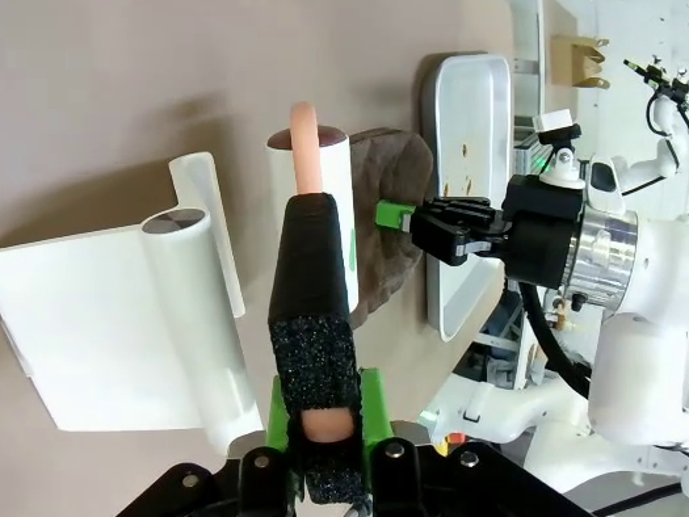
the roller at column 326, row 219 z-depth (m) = 0.151
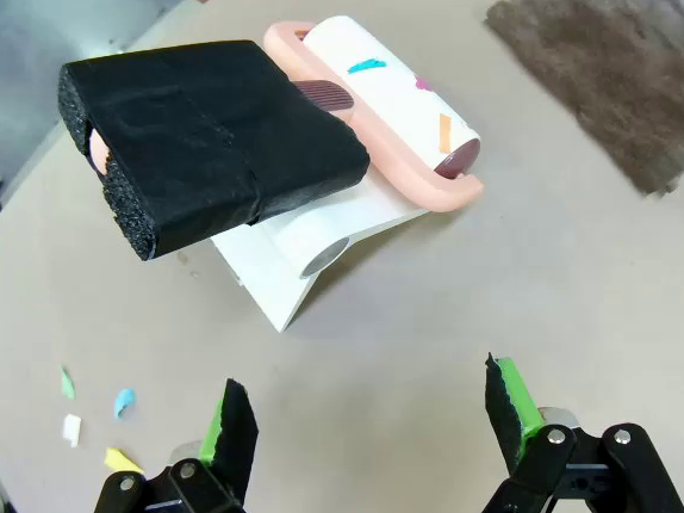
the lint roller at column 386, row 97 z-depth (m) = 0.183
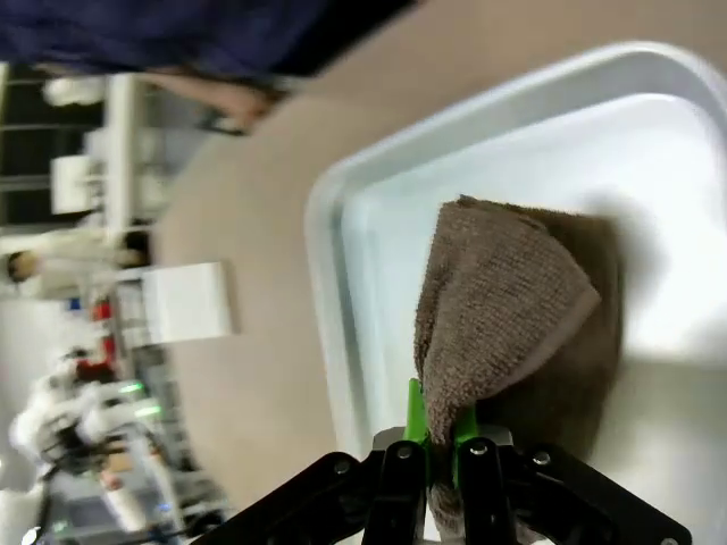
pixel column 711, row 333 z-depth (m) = 0.137
